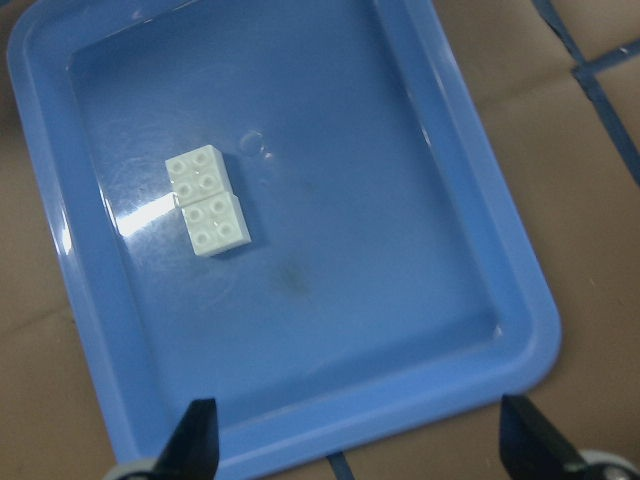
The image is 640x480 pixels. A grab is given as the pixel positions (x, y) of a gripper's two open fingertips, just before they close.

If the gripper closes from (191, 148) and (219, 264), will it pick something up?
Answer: Yes

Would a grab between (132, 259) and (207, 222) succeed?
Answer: No

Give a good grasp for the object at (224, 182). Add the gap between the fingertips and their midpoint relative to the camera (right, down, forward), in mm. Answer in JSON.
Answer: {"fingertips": [[173, 218], [252, 186]], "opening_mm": 57, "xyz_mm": [-72, -25, 306]}

